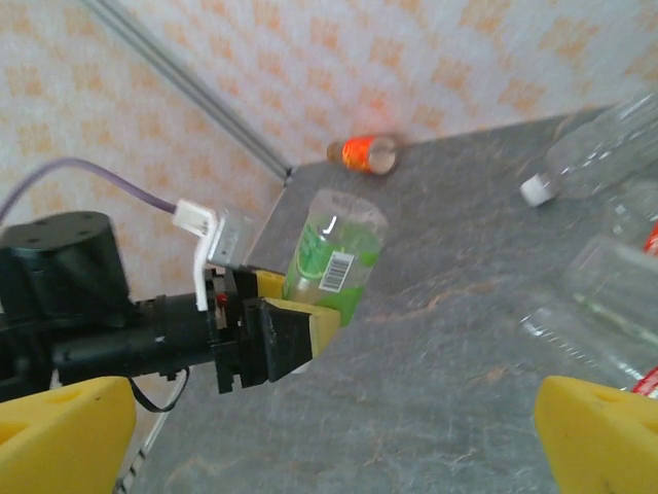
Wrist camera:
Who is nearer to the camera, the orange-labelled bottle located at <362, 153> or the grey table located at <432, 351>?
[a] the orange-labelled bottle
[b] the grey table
[b] the grey table

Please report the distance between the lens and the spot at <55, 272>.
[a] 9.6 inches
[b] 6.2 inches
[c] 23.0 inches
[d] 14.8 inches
[a] 9.6 inches

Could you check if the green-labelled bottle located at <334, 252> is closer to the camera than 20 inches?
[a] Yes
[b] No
[a] Yes

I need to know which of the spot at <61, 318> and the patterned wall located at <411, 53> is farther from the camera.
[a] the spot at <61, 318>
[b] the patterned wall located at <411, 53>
[b] the patterned wall located at <411, 53>

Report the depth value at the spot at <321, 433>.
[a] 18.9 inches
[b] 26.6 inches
[a] 18.9 inches

